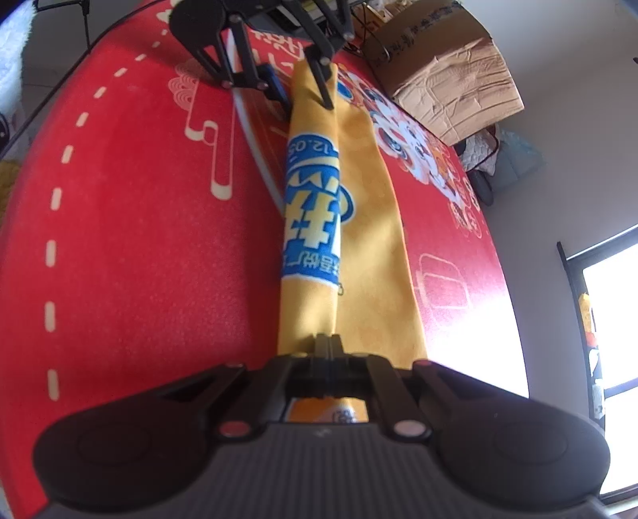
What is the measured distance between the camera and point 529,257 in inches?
46.42

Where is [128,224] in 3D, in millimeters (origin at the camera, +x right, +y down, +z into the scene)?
(-96, -24, 123)

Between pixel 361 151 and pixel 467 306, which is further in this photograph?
pixel 467 306

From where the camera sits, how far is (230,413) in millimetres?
62

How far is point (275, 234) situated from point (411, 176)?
292 mm

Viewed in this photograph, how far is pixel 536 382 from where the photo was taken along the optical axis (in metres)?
1.078

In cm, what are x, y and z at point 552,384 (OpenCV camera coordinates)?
(111.2, 53.9, 101.3)

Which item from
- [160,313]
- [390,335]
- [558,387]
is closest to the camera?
[160,313]

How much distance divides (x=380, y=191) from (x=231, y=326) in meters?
0.166

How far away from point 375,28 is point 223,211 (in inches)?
27.53

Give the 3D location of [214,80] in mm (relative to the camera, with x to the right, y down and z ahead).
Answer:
(-88, -158, 195)

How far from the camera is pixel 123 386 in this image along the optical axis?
0.098 meters

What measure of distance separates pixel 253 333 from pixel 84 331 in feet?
0.287

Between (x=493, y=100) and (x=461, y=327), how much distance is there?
536 millimetres

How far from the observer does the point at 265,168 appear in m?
0.203

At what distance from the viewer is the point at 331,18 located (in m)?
0.159

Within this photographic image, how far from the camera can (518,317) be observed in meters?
1.196

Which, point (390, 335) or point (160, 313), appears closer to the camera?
point (160, 313)

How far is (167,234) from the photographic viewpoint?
0.137 metres

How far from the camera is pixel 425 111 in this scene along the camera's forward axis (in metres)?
0.542

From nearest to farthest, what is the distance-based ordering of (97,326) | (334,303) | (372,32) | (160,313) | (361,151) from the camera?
(97,326), (160,313), (334,303), (361,151), (372,32)

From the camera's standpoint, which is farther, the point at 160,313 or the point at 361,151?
the point at 361,151

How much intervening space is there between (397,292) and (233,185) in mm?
138
